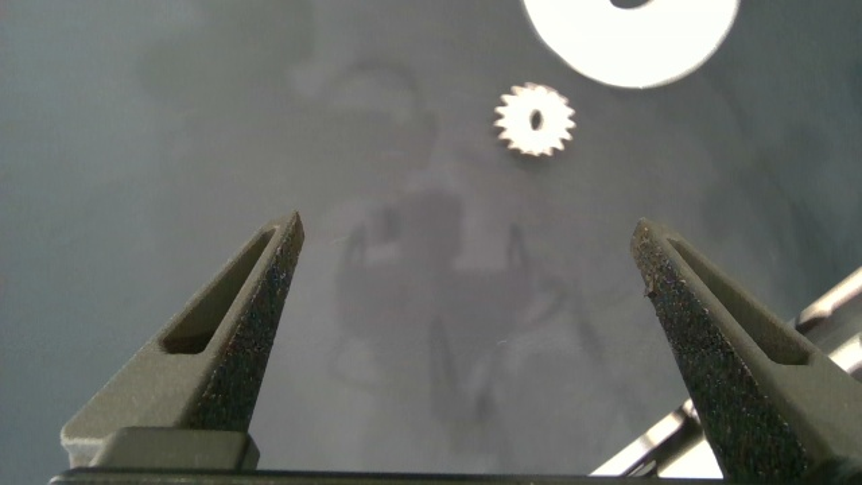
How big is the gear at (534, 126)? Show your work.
Actual size ≈ 4.2 cm
Opposite edges: (532, 154), (538, 85)
Size in pixels = √((538 - 532)² + (154 - 85)²) = 69 px
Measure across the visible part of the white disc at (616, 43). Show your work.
Actual size ≈ 11.8 cm
Opposite edges: (547, 43), (719, 43)
Size in pixels = 719 - 547 = 172 px
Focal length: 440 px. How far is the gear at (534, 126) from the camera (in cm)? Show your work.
Distance = focal length · actual size / size in pixels = 440 · 4.2 / 69 = 26.8 cm
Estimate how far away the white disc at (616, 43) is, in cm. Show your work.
Distance = focal length · actual size / size in pixels = 440 · 11.8 / 172 = 30.2 cm
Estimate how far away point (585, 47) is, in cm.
28.6
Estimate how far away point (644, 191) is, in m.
0.305
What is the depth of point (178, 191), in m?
0.282
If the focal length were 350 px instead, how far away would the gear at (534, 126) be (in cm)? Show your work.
Distance = focal length · actual size / size in pixels = 350 · 4.2 / 69 = 21.3 cm
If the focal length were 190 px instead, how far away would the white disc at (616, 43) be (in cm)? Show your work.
Distance = focal length · actual size / size in pixels = 190 · 11.8 / 172 = 13.0 cm
